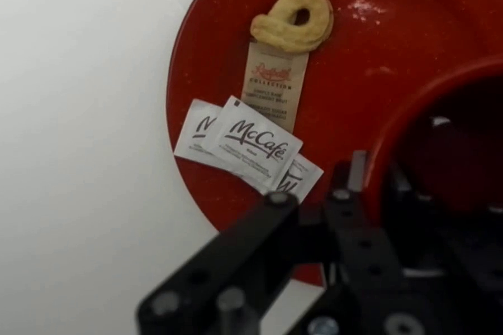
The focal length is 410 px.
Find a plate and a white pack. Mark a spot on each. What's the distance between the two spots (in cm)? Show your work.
Plate: pixel (438, 7), depth ≈ 27.1 cm
White pack: pixel (247, 140), depth ≈ 28.7 cm
Gap in the image plane ≈ 15.6 cm
Depth gap = 28.7 − 27.1 = 1.6 cm
Distance = √(gap in the image plane² + depth gap²) = √(15.6² + 1.6²) = 15.7 cm
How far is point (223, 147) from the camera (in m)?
0.285
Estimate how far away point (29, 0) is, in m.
0.302
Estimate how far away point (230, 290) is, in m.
0.089
